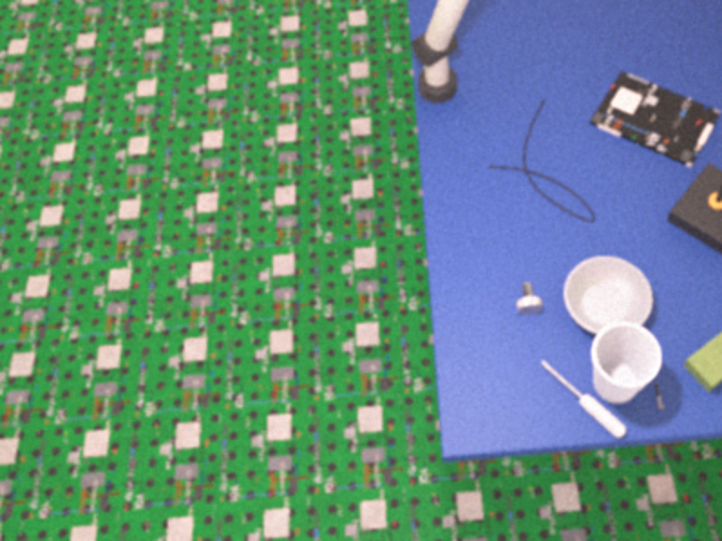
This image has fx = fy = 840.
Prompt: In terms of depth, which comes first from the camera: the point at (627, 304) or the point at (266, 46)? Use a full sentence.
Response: Of the point at (627, 304) and the point at (266, 46), the shallower in depth is the point at (627, 304).

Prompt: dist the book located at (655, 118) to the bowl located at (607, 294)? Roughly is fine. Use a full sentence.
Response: Going straight from the book located at (655, 118) to the bowl located at (607, 294) covers 0.4 m.

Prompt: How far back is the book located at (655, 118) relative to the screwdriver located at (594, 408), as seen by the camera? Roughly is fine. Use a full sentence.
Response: Relative to the camera, the book located at (655, 118) is deeper than the screwdriver located at (594, 408) by 0.2 m.

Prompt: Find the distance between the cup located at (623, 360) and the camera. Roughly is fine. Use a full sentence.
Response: By my estimate, the cup located at (623, 360) is 1.2 m from the camera.

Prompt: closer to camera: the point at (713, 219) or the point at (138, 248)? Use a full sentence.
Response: Of the point at (138, 248) and the point at (713, 219), the one nearer the lens is the point at (713, 219).

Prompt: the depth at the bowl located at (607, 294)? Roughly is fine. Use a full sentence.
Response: The camera's distance to the bowl located at (607, 294) comes out to 1.3 m.

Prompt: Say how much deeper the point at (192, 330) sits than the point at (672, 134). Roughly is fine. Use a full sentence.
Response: Compared with the point at (672, 134), the point at (192, 330) is farther from the lens by 1.0 m.

